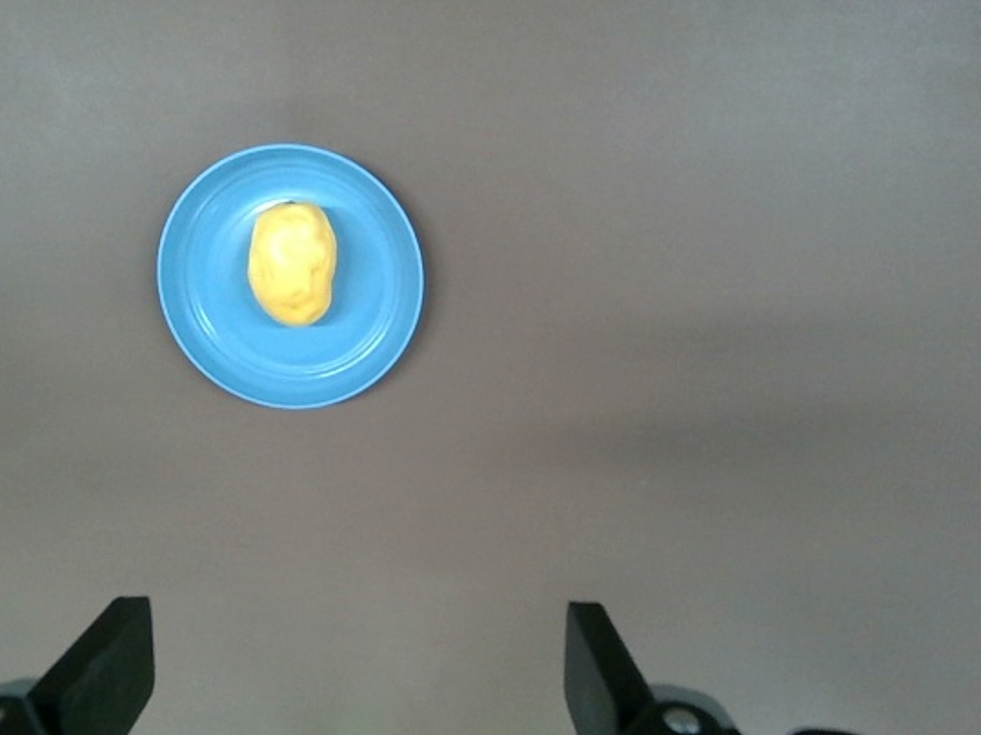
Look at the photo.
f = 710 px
**Laying a cloth over one half of the frame, left or right, which half leaves the potato covered?**
left

**Imagine wiping the image blank with a sideways stroke beginning at the left border. Does the potato vanish ahead of the centre point?**
yes

